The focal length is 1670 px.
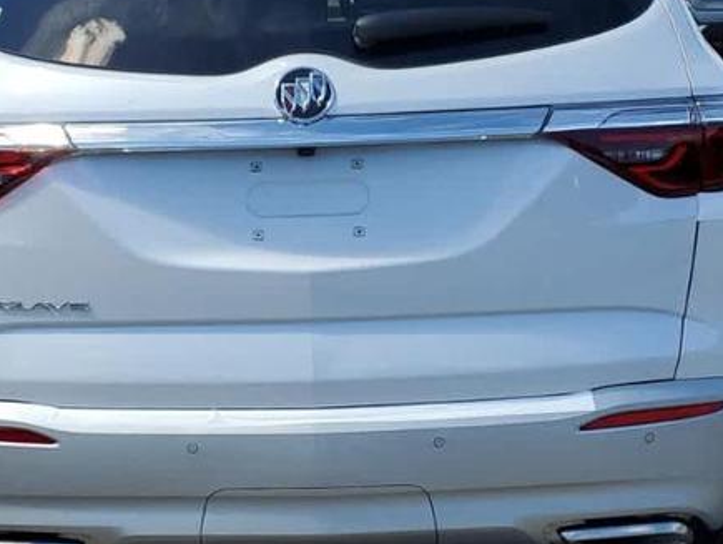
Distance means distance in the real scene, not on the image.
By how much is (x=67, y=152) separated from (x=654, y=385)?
128 cm

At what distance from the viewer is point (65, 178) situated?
3339mm

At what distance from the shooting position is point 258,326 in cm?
333

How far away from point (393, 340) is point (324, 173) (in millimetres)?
358

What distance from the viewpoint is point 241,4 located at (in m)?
3.46

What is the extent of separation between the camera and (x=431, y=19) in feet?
11.3

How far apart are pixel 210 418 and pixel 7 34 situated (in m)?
0.95

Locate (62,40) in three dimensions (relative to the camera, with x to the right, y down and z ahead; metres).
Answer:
(-0.63, -0.49, 3.49)

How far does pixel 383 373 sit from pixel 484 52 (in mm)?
686

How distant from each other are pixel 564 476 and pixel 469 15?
3.16 feet

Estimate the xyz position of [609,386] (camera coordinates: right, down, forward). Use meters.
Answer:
(0.50, 0.23, 3.38)

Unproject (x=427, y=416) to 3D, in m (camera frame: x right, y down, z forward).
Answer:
(0.13, 0.29, 3.31)

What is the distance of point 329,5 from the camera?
3.45m

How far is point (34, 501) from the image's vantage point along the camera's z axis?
3.45 metres

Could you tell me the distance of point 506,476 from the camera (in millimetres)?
3368

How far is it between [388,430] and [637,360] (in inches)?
20.9

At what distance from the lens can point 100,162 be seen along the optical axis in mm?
3333

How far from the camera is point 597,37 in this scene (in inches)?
136
